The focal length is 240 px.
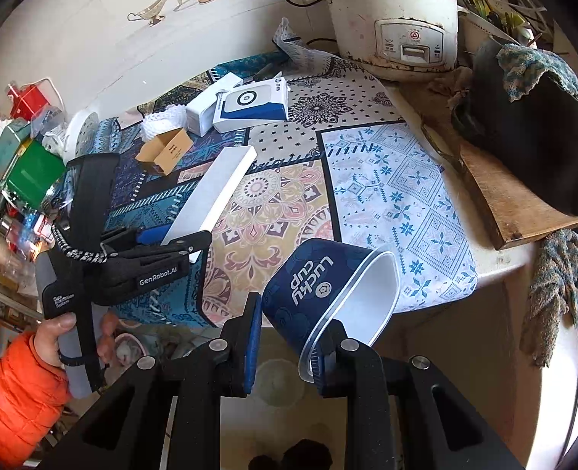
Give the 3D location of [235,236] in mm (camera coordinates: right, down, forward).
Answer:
(-54, 1, 234)

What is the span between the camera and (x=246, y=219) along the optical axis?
24.1cm

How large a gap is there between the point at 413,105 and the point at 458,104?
0.076m

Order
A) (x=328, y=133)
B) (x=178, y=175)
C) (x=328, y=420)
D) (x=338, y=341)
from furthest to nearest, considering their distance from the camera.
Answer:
1. (x=328, y=420)
2. (x=178, y=175)
3. (x=328, y=133)
4. (x=338, y=341)

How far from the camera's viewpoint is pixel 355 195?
222mm

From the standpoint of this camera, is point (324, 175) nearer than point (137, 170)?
Yes

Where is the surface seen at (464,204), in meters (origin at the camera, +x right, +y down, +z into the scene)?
(0.175, -0.032, 0.185)

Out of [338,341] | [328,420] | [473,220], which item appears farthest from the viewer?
[328,420]

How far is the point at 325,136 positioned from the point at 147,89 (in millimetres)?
544

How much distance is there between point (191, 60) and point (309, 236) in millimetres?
549

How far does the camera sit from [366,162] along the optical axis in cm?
24.0

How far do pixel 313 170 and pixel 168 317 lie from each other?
0.227 meters

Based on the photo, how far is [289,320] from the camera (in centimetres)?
9.3

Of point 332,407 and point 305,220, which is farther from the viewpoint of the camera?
point 332,407

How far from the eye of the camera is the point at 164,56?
15.63 inches

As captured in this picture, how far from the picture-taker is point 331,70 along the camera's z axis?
0.365 metres

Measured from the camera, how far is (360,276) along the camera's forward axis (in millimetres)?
87

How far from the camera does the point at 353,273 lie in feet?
0.286

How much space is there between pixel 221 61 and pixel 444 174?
54.0 centimetres

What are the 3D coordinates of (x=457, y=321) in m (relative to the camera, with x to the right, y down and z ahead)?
(0.298, 0.148, 0.311)

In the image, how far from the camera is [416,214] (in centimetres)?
19.5

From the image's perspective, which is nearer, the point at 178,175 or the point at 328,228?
the point at 328,228

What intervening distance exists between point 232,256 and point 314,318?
0.503 ft
